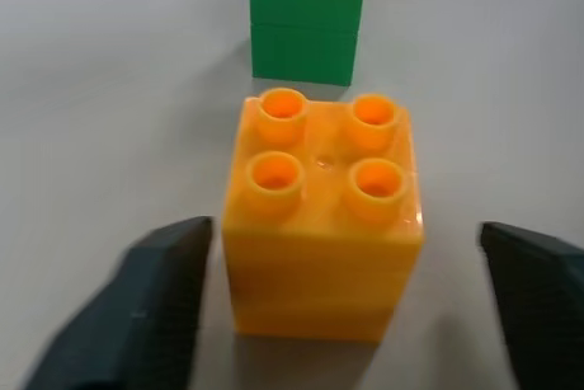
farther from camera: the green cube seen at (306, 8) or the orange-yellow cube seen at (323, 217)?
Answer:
It would be the green cube.
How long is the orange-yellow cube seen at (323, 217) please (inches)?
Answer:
I make the orange-yellow cube seen at (323, 217) about 1.8 inches.
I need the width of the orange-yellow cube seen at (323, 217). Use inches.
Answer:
Around 1.2 inches, I'd say.
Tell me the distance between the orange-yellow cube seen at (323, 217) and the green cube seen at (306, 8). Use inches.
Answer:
The distance is about 3.3 inches.
